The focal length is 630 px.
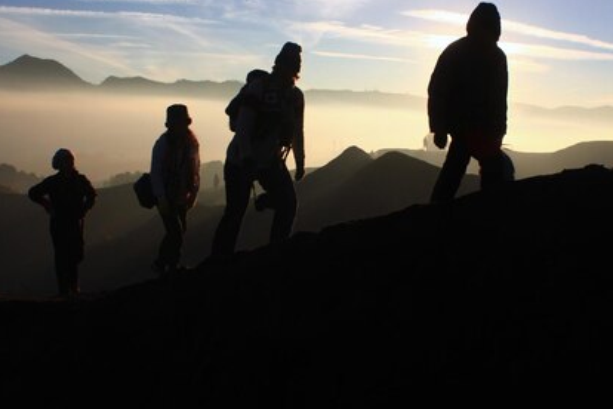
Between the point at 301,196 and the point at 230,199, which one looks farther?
the point at 301,196

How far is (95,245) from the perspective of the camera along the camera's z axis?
59.9 meters

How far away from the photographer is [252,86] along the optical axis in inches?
258

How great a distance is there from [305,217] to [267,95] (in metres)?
36.3

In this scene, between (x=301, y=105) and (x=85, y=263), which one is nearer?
(x=301, y=105)

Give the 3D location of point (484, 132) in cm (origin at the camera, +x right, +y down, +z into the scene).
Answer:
(160, -65, 563)

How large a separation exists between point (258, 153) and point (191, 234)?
139 ft

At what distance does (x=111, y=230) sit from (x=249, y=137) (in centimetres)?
7363

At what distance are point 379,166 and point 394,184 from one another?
2807 mm

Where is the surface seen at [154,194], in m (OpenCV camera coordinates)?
(-1.82, -0.12, 7.57)

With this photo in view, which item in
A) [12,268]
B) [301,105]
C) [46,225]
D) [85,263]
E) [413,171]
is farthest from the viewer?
[46,225]

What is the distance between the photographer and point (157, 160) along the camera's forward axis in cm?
748

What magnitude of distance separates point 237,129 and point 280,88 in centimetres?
63

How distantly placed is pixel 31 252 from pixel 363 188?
46.9 metres

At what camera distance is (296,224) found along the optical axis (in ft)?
140

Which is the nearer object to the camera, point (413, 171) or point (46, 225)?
point (413, 171)

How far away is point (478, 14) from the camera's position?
18.2 ft

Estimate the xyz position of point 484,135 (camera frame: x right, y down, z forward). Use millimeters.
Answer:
(1605, -619, 5643)

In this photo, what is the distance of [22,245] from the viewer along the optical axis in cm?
7532

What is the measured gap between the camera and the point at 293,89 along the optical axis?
6.76 meters

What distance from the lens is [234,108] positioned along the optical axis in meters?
6.69

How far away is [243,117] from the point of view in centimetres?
644

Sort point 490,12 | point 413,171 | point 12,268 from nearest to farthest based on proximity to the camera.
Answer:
1. point 490,12
2. point 413,171
3. point 12,268
